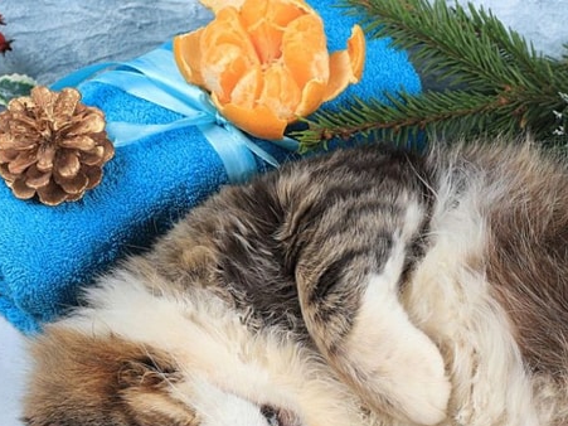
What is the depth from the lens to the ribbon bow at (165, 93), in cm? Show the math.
Edges: (57, 83), (276, 163)
Real span parallel to the image plane ≈ 11.6 cm
Apparent span = sqrt((276 - 57)^2 + (163 - 83)^2) = 233 px
Focal length ≈ 2040 px
Distance = focal length * real span / apparent span = 2040 * 11.6 / 233 = 101.6 cm
